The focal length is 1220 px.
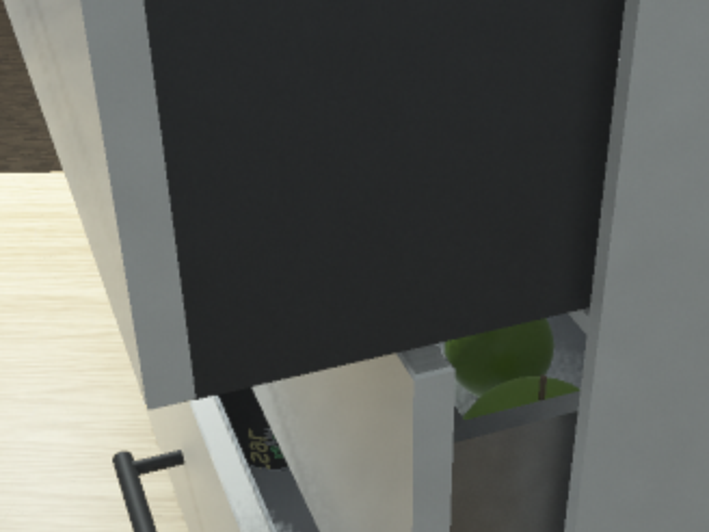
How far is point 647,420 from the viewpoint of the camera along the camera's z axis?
34.6 centimetres

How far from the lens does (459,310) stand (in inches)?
12.38

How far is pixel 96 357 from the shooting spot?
0.853m

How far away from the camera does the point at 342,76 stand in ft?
0.882

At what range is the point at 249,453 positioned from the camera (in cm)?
72.9

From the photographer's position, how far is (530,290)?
319 millimetres
